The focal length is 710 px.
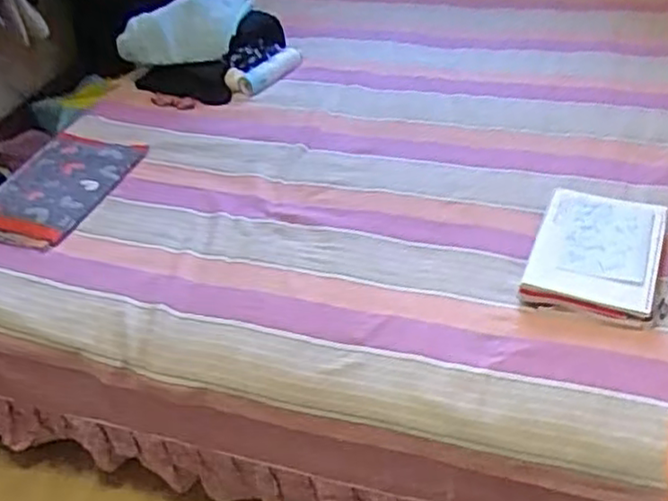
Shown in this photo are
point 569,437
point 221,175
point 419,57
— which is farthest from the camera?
point 419,57

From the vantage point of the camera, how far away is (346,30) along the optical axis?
2.38 meters

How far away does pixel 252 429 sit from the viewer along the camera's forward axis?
129.5 cm

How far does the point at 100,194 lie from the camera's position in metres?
1.75

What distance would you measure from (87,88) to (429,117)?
137.1 centimetres

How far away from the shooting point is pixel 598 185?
150.0 cm

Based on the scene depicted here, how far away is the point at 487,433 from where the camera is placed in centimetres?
108.9

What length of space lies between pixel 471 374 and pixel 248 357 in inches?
15.69

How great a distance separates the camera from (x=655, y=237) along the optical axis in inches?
49.16

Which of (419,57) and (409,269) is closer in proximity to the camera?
(409,269)

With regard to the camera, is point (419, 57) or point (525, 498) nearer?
point (525, 498)

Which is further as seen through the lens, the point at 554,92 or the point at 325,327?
the point at 554,92

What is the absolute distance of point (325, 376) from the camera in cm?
122.1

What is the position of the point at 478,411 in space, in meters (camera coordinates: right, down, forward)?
(0.227, 0.253, 1.108)

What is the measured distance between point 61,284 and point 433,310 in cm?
75.4

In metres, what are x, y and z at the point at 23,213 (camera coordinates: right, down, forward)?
(-0.682, -0.082, 1.608)

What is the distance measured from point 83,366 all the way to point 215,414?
27.3 cm

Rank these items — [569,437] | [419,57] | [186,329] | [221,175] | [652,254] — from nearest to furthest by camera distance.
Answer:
1. [569,437]
2. [652,254]
3. [186,329]
4. [221,175]
5. [419,57]

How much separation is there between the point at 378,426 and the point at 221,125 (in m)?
1.07

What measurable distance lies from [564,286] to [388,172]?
52.9 cm

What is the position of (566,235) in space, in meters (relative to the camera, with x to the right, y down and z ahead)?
(0.423, -0.027, 1.275)

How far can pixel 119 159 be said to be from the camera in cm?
178.0

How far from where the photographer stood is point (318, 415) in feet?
3.93
